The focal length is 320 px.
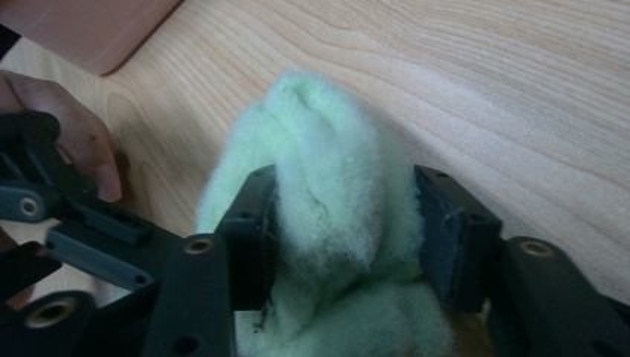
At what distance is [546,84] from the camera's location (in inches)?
4.22

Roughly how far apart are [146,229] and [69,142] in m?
0.098

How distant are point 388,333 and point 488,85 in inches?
3.69

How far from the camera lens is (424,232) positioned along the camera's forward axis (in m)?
0.084

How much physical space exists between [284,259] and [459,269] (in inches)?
1.57

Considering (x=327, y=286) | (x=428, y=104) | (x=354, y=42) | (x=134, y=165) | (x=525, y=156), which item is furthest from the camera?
(x=134, y=165)

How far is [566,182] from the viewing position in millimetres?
94

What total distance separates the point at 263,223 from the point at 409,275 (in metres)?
0.040

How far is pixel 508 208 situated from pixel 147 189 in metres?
0.170

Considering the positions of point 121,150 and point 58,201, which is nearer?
point 58,201

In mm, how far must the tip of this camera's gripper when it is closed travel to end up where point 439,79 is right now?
61

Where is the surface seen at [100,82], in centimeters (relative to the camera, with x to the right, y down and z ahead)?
(-16.9, -7.6, 25.4)

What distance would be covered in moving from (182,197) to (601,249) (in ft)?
0.535

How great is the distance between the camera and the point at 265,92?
0.542 feet

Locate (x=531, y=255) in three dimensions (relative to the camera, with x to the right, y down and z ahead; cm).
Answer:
(4.3, 1.5, 6.4)

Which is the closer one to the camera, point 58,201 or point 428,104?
point 58,201

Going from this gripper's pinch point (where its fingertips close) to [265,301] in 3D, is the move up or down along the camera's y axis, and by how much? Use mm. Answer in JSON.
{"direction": "down", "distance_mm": 22}

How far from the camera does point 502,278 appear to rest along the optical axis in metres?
0.064

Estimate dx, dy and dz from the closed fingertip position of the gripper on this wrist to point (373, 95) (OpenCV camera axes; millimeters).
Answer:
(16, -41, 23)

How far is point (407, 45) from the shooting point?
138mm

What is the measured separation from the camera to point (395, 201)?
8.6 cm

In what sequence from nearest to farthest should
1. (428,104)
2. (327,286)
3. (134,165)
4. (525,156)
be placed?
(327,286)
(525,156)
(428,104)
(134,165)

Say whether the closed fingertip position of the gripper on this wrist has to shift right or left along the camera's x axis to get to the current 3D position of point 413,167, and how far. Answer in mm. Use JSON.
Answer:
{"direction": "right", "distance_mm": 20}

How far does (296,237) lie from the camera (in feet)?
0.251

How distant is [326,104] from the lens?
0.319ft

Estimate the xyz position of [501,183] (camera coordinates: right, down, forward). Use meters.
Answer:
(0.059, 0.002, 0.102)
